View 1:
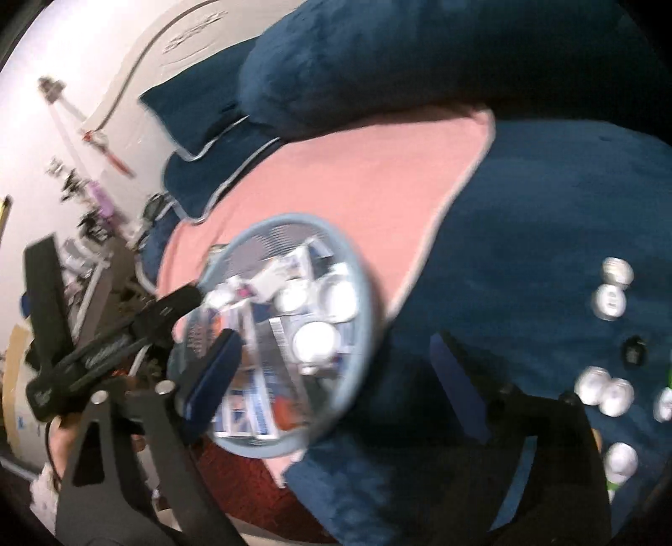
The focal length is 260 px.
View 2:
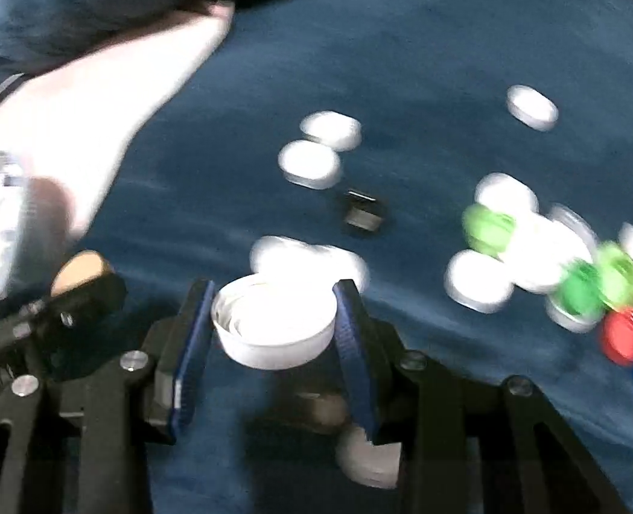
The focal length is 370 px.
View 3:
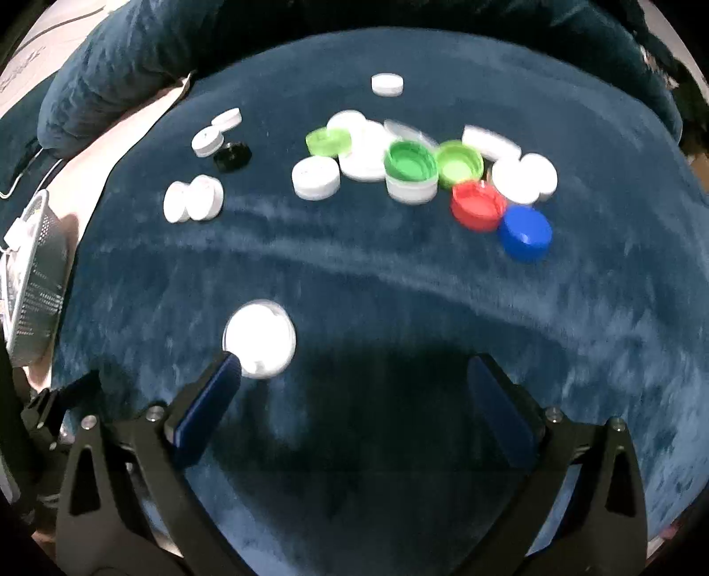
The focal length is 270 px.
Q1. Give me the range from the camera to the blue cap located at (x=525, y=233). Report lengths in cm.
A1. 11.7

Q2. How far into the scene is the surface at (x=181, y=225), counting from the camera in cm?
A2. 18.2

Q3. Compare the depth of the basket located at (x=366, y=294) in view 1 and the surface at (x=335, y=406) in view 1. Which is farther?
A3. basket located at (x=366, y=294) in view 1

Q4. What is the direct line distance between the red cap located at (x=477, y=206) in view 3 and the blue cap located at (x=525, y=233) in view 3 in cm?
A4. 3.0

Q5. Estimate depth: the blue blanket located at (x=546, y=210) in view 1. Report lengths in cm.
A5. 21.4

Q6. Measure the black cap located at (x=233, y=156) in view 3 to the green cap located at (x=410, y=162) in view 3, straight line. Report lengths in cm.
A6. 13.5

